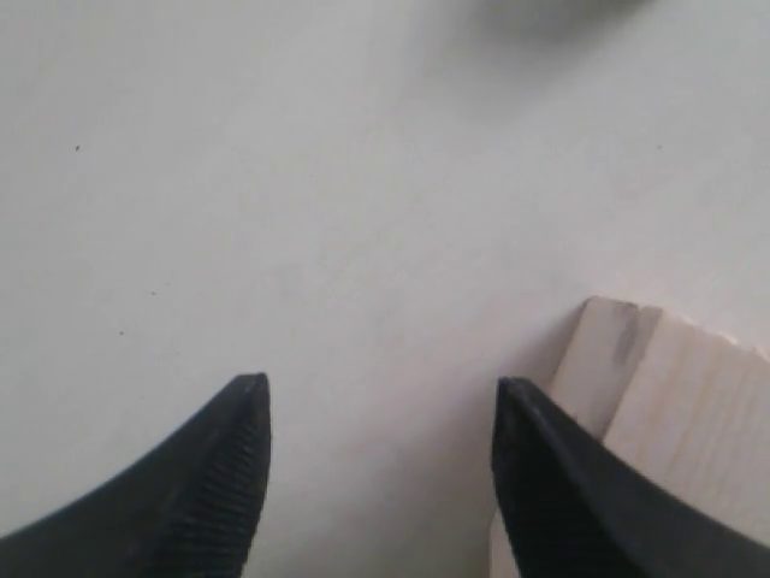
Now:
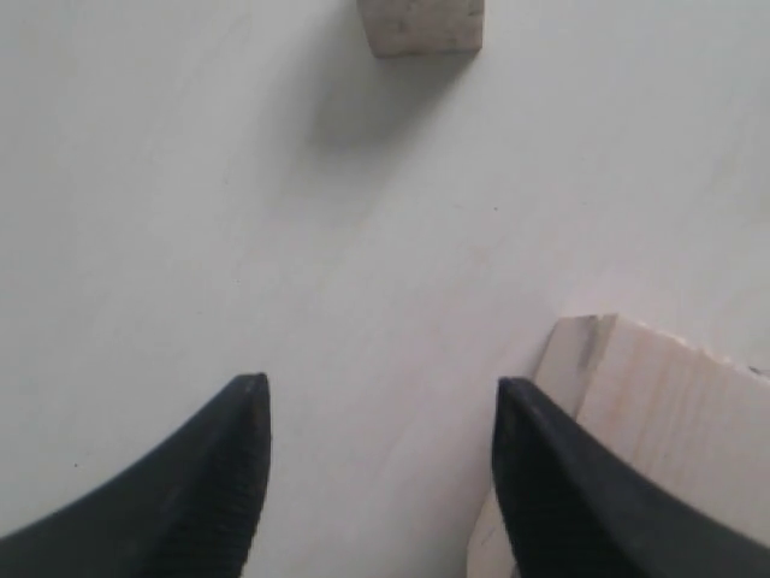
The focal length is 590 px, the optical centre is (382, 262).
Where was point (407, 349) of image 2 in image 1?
[507, 273]
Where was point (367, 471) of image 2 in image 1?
[433, 381]
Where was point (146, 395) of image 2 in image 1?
[229, 247]
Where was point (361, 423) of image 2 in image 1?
[439, 333]
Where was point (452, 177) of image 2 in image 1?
[610, 103]
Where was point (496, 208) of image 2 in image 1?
[649, 149]
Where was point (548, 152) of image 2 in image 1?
[726, 101]
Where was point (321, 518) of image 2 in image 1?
[375, 413]
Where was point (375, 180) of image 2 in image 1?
[524, 85]
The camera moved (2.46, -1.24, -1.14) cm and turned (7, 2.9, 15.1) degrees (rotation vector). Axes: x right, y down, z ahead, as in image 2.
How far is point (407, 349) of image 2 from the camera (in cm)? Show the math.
In image 1: (507, 273)
Lens distortion: small
With the camera's turn undone = (507, 273) rotated by (-7, -2.9, -15.1) degrees = (485, 315)
Parallax in x = 485 − 407 = 78 px
Pixels from centre = 485 − 382 = 103 px
Depth = (focal length × move right − pixels from centre × move ahead) / parallax = (590 × 2.46 − 103 × (-1.14)) / 78 = (1451.4 − (-117.42)) / 78 = 1568.82 / 78 = 20.1 cm
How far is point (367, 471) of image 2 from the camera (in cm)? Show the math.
In image 1: (433, 381)
Lens distortion: small
With the camera's turn undone = (433, 381) rotated by (-7, -2.9, -15.1) degrees = (444, 443)
Parallax in x = 444 − 367 = 77 px
Pixels from centre = 444 − 382 = 62 px
Depth = (focal length × move right − pixels from centre × move ahead) / parallax = (590 × 2.46 − 62 × (-1.14)) / 77 = (1451.4 − (-70.68)) / 77 = 1522.08 / 77 = 19.8 cm
